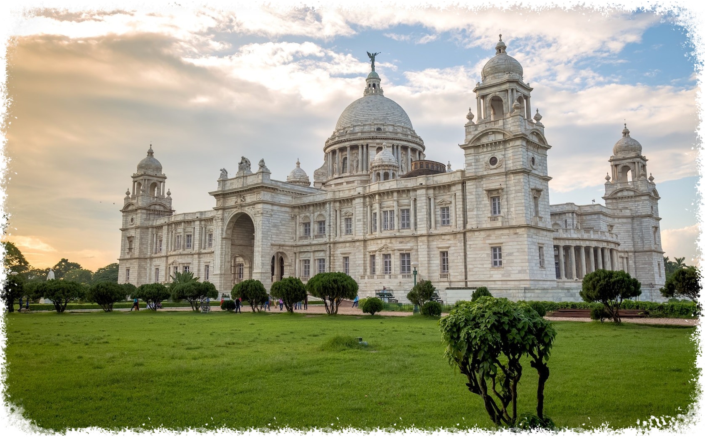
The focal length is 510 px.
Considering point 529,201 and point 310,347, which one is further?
point 529,201

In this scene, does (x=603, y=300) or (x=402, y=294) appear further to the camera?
(x=402, y=294)

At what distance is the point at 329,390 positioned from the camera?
10.2m

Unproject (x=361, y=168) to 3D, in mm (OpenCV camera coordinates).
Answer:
(1241, -6823, 67373)

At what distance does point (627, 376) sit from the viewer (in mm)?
11255

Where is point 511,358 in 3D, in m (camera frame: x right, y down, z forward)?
(2.20, 1.92, 7.02)

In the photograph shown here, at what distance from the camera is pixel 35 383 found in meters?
10.5

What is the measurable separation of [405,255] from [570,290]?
1427cm

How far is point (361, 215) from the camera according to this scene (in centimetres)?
4972

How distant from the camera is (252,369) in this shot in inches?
476

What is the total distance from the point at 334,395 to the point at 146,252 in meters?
70.7

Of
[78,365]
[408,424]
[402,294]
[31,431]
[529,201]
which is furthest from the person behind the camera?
[402,294]

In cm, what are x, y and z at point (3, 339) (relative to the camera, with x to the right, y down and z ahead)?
(-584, 200, 848)

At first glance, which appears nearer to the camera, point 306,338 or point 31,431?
point 31,431

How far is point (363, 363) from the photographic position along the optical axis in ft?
42.8

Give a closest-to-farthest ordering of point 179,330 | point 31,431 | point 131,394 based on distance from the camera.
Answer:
1. point 31,431
2. point 131,394
3. point 179,330

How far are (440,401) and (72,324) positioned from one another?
854 inches

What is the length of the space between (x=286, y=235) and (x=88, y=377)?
143 feet

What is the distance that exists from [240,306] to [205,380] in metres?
26.1

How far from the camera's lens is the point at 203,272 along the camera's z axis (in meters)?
64.8

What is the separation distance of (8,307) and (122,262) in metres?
47.5

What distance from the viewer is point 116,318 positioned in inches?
1146

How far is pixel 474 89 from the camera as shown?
4108 cm
